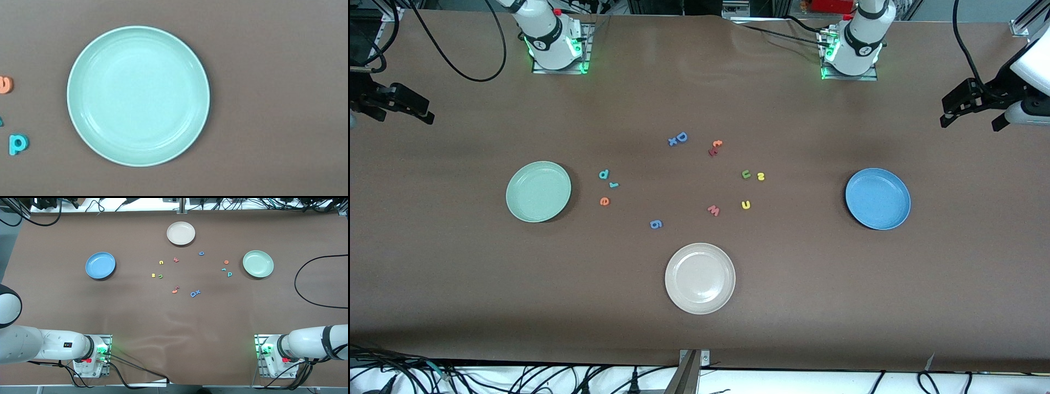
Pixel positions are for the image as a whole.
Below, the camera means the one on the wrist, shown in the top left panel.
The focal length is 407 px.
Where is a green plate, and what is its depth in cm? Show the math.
Pixel: (138, 96)
Opposite edges: (66, 96), (210, 96)
Size in the image = 210 - 66 = 144 px
Real size ≈ 20.0 cm
Distance from the camera = focal length * real size / size in the image = 407 * 20.0 / 144 = 56.5 cm
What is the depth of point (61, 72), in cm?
58.7
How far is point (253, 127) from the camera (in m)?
0.598
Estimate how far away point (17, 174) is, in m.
0.616
